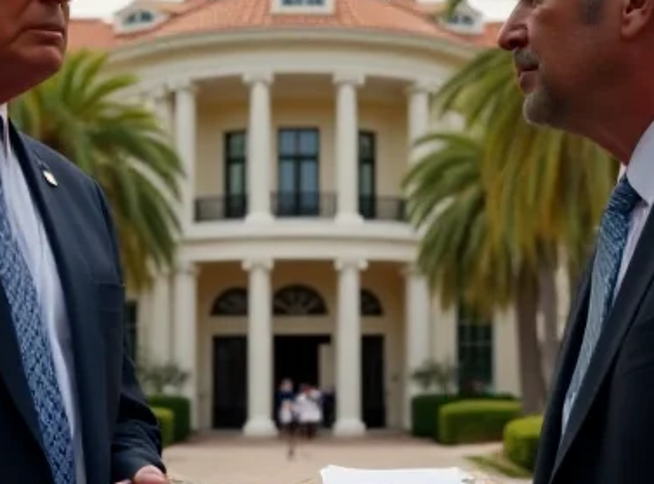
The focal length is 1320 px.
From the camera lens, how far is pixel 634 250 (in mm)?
2187

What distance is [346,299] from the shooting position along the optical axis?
40.4m

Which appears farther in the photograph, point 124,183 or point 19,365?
point 124,183

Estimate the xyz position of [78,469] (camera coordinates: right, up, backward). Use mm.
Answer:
(-457, -418, -2422)

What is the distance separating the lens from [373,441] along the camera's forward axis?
123 feet

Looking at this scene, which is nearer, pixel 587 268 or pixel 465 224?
pixel 587 268

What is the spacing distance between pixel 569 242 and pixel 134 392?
70.2 ft

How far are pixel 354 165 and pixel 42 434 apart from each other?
38826mm

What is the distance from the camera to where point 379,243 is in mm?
41085

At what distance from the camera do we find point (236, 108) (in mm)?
44593

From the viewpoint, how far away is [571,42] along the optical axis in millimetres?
2314

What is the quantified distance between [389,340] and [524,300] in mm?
14487

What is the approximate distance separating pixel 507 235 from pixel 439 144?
16158mm

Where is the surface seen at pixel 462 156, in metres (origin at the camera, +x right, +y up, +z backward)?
(3.08, 1.93, -30.25)

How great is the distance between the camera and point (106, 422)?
2.52 m

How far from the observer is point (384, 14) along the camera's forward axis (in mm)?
43718

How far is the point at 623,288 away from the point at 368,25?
3991 cm

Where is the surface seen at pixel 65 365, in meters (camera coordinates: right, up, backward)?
(-0.49, -0.23, -2.47)

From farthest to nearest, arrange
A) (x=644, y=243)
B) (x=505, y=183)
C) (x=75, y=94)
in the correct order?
1. (x=75, y=94)
2. (x=505, y=183)
3. (x=644, y=243)

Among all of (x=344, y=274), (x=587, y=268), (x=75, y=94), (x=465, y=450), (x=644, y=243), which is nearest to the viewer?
(x=644, y=243)

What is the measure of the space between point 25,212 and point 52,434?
18.4 inches

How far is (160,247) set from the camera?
1139 inches

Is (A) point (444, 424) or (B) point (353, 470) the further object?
(A) point (444, 424)
